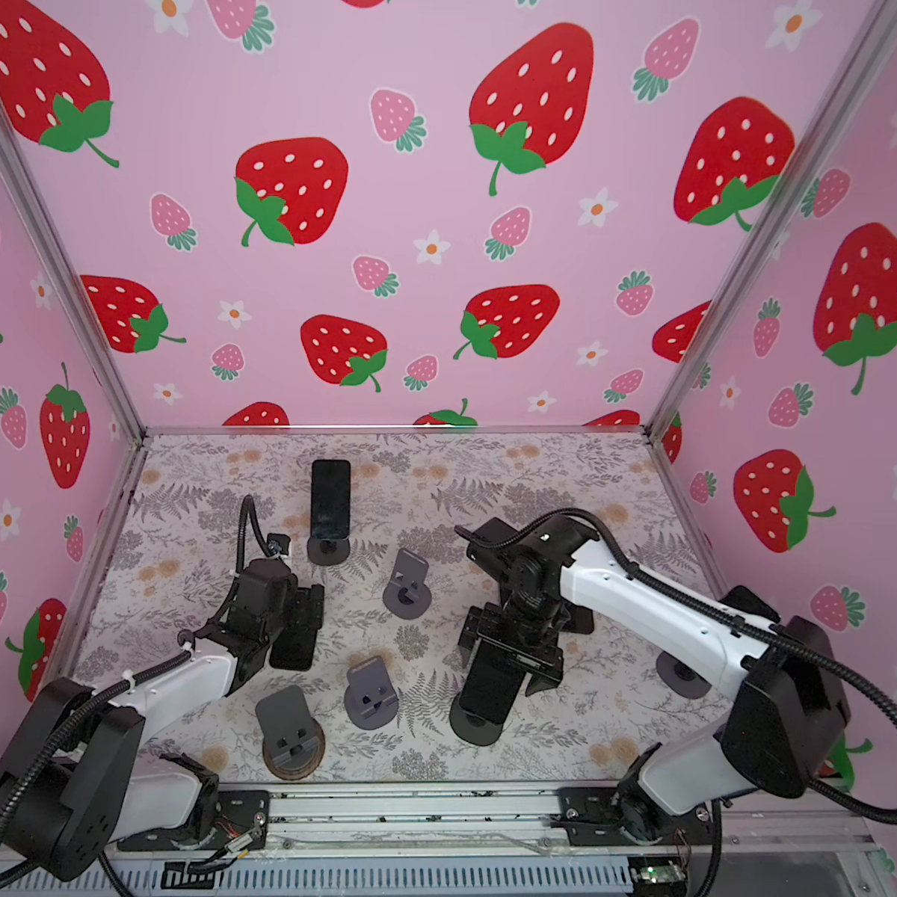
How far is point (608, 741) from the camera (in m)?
0.82
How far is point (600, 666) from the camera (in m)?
0.90
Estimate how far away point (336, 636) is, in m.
0.93
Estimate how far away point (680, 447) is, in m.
1.19
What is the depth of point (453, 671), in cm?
88.9
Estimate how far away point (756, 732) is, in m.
0.44
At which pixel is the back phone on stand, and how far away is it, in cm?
(330, 480), 99.1 cm
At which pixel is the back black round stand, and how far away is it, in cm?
(321, 550), 103.3 cm
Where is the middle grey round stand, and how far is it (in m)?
(407, 595), 0.914 m
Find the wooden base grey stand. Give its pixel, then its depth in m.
(294, 744), 0.760 m
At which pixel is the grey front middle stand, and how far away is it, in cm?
(371, 700), 80.7 cm
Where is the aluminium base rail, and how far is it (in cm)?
(574, 833), 73.8 cm
